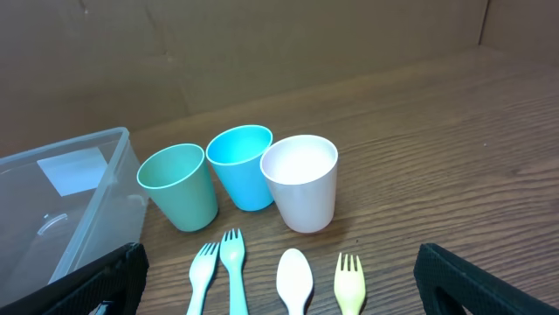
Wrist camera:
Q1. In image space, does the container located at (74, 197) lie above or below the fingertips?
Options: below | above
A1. above

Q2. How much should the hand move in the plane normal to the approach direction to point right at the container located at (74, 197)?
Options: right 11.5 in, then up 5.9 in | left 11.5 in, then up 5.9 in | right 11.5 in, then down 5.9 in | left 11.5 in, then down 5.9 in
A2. left 11.5 in, then down 5.9 in

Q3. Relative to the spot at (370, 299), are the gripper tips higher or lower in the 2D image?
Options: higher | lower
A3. higher

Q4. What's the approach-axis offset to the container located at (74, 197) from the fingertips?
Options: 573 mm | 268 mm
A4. 268 mm

